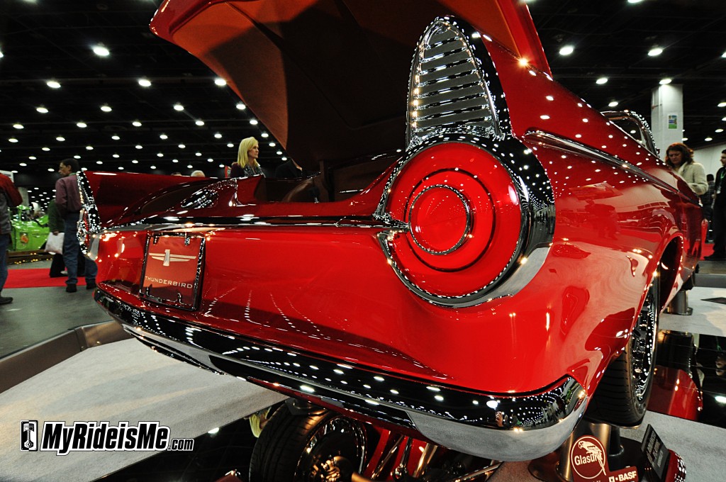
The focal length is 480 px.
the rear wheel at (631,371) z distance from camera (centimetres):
174
